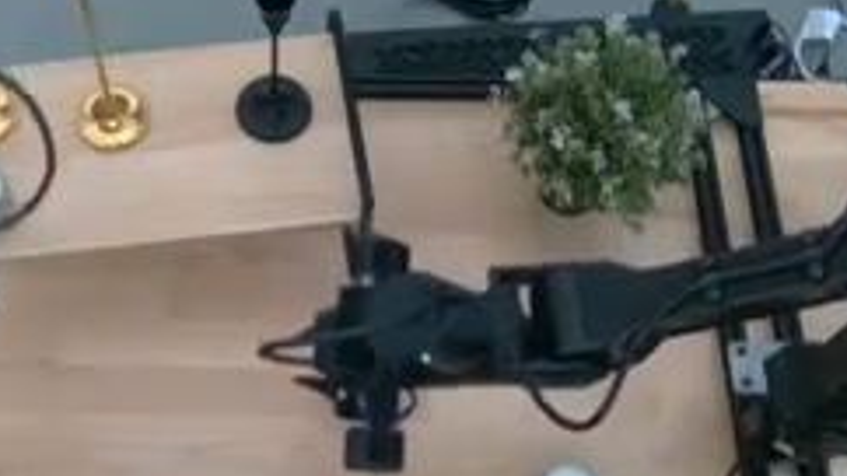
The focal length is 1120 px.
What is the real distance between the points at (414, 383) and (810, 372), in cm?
33.5
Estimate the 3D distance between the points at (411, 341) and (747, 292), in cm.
20.9
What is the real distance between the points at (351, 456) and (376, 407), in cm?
4.6
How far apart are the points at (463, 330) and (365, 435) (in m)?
0.143
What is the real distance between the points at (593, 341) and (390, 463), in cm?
18.9
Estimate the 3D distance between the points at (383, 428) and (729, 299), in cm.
26.2
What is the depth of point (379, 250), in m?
0.849
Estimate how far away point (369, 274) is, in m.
0.844
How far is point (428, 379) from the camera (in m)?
0.800
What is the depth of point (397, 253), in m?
0.868
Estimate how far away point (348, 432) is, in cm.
82.0
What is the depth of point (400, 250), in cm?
87.3
